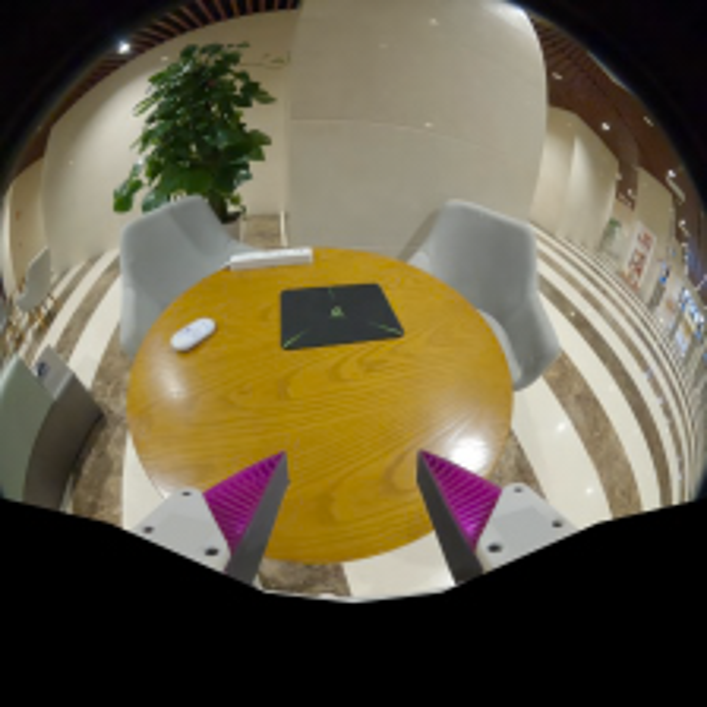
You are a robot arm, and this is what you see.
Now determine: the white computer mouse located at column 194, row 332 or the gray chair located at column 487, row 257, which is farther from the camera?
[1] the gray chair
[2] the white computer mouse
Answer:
1
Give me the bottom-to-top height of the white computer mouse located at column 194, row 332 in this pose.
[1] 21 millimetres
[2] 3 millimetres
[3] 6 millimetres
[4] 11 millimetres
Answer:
1
